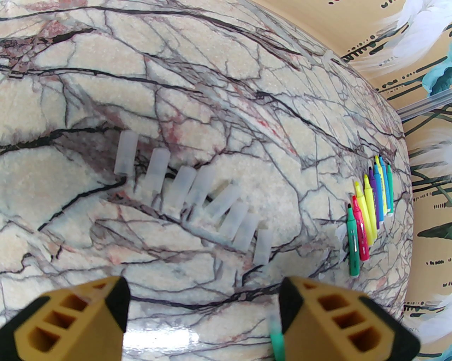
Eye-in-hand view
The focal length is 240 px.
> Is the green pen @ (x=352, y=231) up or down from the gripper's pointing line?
down
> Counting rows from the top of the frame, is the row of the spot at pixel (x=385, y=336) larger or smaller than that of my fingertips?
larger
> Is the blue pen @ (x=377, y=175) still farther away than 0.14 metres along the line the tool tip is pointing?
yes
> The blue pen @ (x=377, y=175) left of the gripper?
no
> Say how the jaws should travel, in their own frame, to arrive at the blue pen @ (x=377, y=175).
right: 34.9 centimetres / down: 8.5 centimetres / forward: 24.3 centimetres
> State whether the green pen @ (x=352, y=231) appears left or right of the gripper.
right
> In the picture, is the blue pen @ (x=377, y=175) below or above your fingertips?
above
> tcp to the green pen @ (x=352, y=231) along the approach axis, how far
14.9 centimetres
